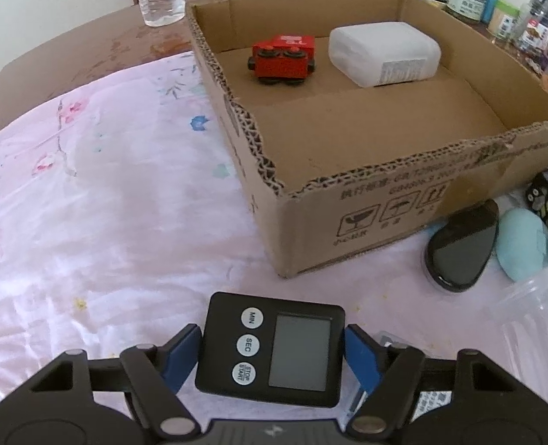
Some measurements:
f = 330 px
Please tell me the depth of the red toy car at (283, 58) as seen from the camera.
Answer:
It's 23.5 cm away.
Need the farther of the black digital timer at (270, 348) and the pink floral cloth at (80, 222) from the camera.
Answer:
The farther one is the pink floral cloth.
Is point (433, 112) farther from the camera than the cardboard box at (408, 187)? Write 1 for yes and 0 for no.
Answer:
1
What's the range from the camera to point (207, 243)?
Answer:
It's roughly 18.7 cm from the lens.
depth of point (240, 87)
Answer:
25.3 cm.
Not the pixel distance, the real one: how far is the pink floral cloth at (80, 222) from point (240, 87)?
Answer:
Around 16.2 cm.
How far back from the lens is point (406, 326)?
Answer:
Roughly 16.1 cm from the viewpoint.
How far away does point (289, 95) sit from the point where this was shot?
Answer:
That's 24.6 cm.
